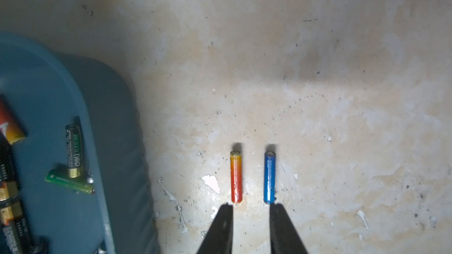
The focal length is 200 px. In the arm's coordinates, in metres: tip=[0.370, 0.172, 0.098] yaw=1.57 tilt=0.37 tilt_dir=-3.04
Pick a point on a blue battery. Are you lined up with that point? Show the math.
Blue battery: at (269, 155)
Spot straight below the gripper: (246, 153)
Gap right in the picture ≈ 0.019 m
Gap up in the picture ≈ 0.001 m
Picture right, in the arm's axes = (cos(yaw), sin(yaw)) = (cos(1.57), sin(1.57)) = (0.001, 1.000)
Picture up, in the arm's axes = (-sin(yaw), cos(yaw)) = (-1.000, 0.001)
Move = gap right · picture right + gap up · picture up = 0.019 · (0.001, 1.000) + 0.001 · (-1.000, 0.001) = (-0.001, 0.019) m
New position = tip + move = (0.370, 0.172) + (-0.001, 0.019) = (0.369, 0.191) m
Length of the move = √((-0.001)² + 0.019²) = 0.019 m
Lined up (within 0.02 m)? 0.019 < 0.02, so yes
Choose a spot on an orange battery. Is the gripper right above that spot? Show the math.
Orange battery: at (235, 154)
Spot straight below the gripper: (246, 153)
Gap right in the picture ≈ -0.010 m
Gap up in the picture ≈ 0.001 m
Picture right, in the arm's axes = (cos(yaw), sin(yaw)) = (cos(1.57), sin(1.57)) = (0.001, 1.000)
Picture up, in the arm's axes = (-sin(yaw), cos(yaw)) = (-1.000, 0.001)
Move = gap right · picture right + gap up · picture up = -0.010 · (0.001, 1.000) + 0.001 · (-1.000, 0.001) = (-0.001, -0.010) m
New position = tip + move = (0.370, 0.172) + (-0.001, -0.010) = (0.369, 0.162) m
Length of the move = √((-0.001)² + (-0.010)²) = 0.010 m
Lined up (within 0.02 m)? 0.010 < 0.02, so yes
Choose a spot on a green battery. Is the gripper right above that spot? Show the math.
Green battery: at (55, 176)
Spot straight below the gripper: (246, 153)
Gap right in the picture ≈ -0.169 m
Gap up in the picture ≈ -0.019 m
Picture right, in the arm's axes = (cos(yaw), sin(yaw)) = (cos(1.57), sin(1.57)) = (0.001, 1.000)
Picture up, in the arm's axes = (-sin(yaw), cos(yaw)) = (-1.000, 0.001)
Move = gap right · picture right + gap up · picture up = -0.169 · (0.001, 1.000) + (-0.019) · (-1.000, 0.001) = (0.019, -0.169) m
New position = tip + move = (0.370, 0.172) + (0.019, -0.169) = (0.389, 0.003) m
Length of the move = √(0.019² + (-0.169)²) = 0.170 m
Lined up (within 0.02 m)? 0.170 ≥ 0.02, so no
